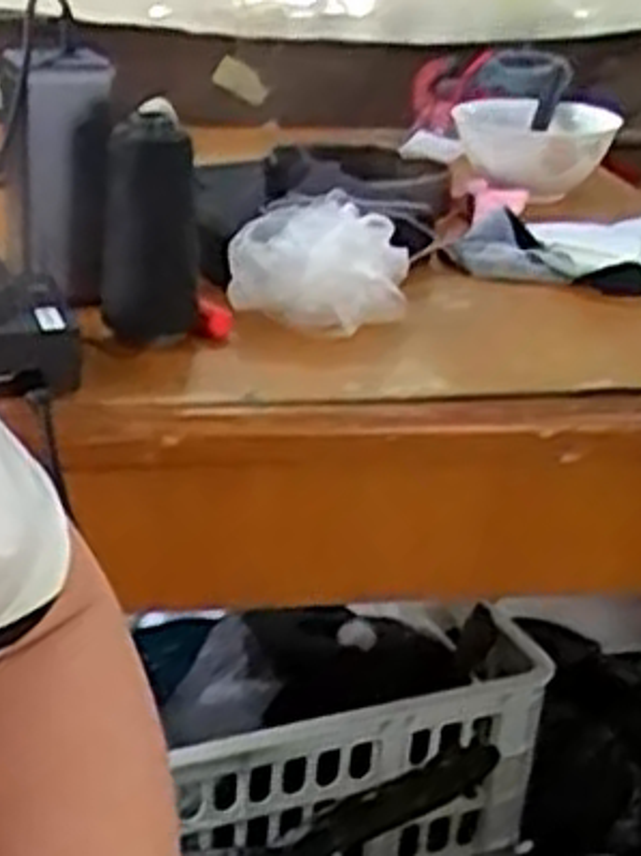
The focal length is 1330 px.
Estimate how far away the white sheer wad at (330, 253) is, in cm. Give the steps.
Edge pixels: (228, 261), (410, 261)
Physical size ≈ 10.0 cm
Size in the image = 410 − 228 = 182 px
Depth = focal length × physical size / size in the image = 1330 × 10.0 / 182 = 73.1 cm
